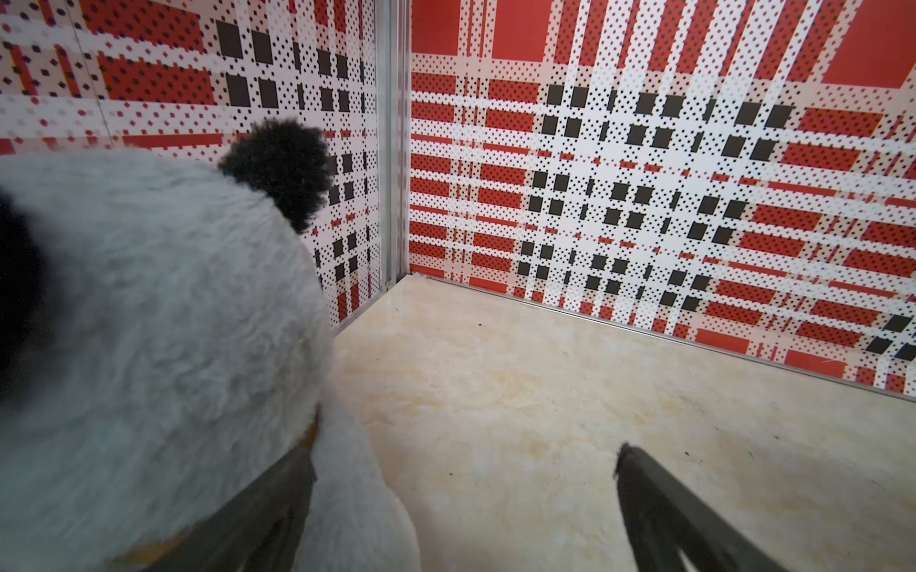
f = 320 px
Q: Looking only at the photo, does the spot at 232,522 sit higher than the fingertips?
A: No
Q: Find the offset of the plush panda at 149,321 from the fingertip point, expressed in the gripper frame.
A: Left: 7.0 centimeters, up: 4.8 centimeters, back: 0.2 centimeters
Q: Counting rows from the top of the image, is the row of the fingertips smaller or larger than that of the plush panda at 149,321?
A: Larger
